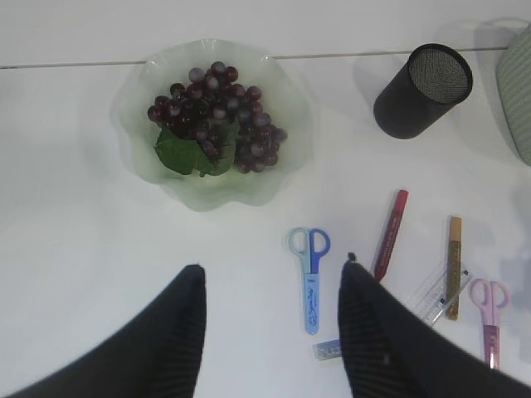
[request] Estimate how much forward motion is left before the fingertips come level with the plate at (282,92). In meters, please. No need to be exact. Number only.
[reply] 0.42
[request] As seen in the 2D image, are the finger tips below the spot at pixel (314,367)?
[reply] no
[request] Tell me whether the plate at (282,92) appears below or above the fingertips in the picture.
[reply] above
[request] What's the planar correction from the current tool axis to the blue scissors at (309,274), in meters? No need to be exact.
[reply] 0.05 to the right, 0.20 down
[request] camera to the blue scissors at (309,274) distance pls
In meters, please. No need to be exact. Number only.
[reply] 0.49
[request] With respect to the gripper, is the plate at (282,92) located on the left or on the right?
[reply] right
